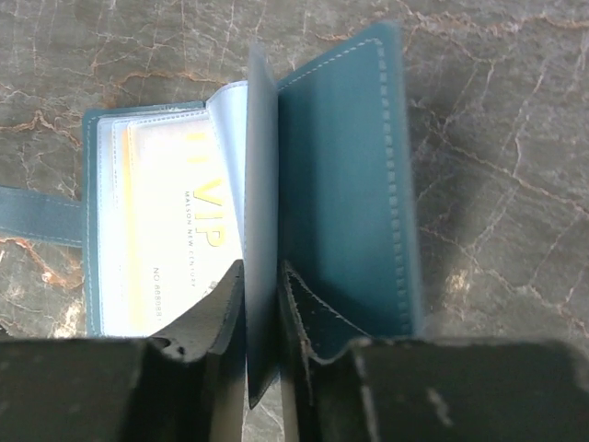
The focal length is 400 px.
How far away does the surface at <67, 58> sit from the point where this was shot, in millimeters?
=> 189 mm
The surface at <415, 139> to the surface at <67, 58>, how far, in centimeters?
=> 17.0 cm
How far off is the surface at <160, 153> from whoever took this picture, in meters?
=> 0.162 m
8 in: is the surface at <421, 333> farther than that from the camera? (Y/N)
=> N
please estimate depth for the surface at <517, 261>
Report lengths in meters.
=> 0.139 m
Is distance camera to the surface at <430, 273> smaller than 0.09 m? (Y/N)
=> N
